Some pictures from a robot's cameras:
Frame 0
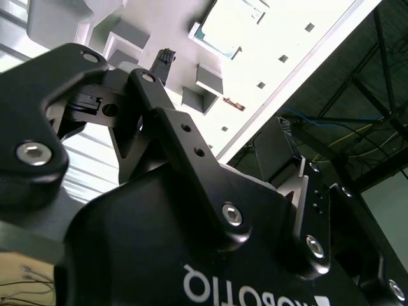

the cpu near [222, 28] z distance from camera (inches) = 10.1
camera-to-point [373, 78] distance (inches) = 42.1
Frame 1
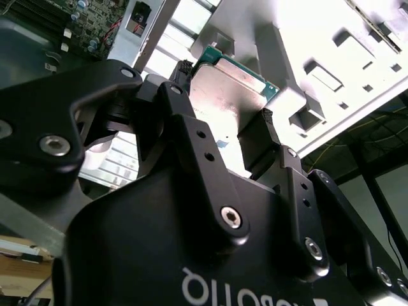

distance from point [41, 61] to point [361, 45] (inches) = 15.4
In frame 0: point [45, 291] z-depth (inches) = 41.7
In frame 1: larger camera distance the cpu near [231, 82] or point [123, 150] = point [123, 150]
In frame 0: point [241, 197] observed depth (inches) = 3.5
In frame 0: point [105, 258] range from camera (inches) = 2.1
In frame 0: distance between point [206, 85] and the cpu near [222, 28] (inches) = 2.3
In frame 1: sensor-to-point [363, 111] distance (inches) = 15.8
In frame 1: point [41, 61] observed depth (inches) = 11.8
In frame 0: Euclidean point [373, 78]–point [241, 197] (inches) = 49.6
